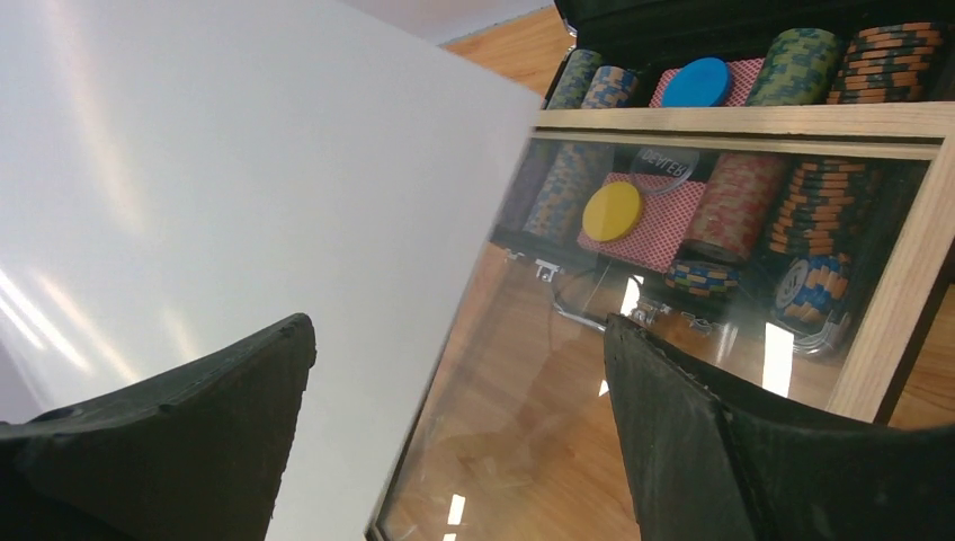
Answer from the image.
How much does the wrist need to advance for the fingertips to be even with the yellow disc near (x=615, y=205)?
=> 18.7 centimeters
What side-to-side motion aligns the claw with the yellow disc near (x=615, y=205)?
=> 11.3 centimeters right
